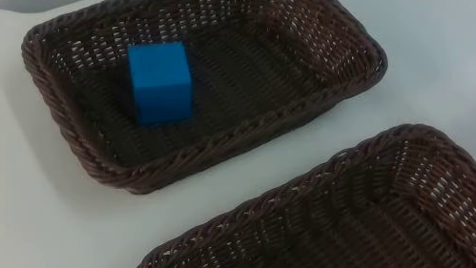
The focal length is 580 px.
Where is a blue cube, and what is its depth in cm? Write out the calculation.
Position in the image: (160, 81)
Opposite edges: (156, 42), (166, 122)
Size in the image = √((166 - 156)² + (122 - 42)²) = 81 px
Real size ≈ 7.1 cm
Distance = focal length × real size / size in the image = 580 × 7.1 / 81 = 50.8 cm
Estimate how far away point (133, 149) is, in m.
0.52
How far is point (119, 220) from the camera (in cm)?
49.7
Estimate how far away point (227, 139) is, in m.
0.47
